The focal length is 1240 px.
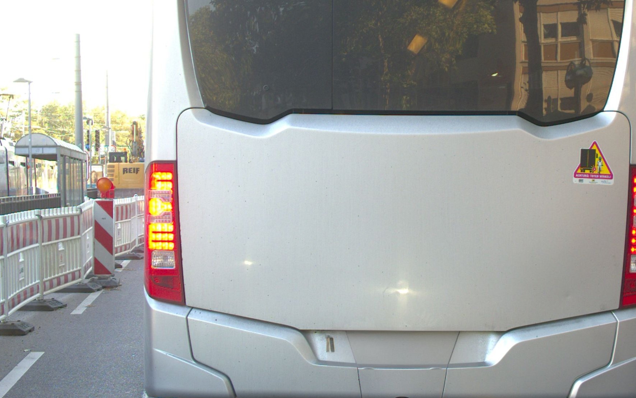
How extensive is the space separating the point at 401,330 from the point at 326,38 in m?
1.41

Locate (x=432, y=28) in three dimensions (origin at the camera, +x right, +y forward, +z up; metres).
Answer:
(0.54, 5.88, 0.80)

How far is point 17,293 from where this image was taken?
12.0 metres

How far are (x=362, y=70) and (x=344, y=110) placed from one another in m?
0.21

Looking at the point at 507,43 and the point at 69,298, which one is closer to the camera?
the point at 507,43

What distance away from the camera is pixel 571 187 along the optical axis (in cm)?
584

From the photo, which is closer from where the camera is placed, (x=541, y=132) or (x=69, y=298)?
(x=541, y=132)

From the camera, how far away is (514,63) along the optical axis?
580 centimetres

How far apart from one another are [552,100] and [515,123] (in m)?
0.21

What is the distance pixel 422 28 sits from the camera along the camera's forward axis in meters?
5.85

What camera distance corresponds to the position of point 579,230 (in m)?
5.83

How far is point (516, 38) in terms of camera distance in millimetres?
5807

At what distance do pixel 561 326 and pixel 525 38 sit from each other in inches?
53.4

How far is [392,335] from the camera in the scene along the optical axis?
584 centimetres

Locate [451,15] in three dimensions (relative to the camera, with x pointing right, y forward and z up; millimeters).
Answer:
(638, 5895, 871)

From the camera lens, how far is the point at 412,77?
5837mm

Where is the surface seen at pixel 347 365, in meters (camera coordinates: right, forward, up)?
(0.14, 5.88, -0.78)

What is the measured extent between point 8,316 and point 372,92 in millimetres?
6691

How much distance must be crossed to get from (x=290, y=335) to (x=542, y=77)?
1.70 m

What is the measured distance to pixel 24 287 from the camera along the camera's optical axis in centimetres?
1245

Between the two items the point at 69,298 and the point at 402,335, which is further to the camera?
the point at 69,298
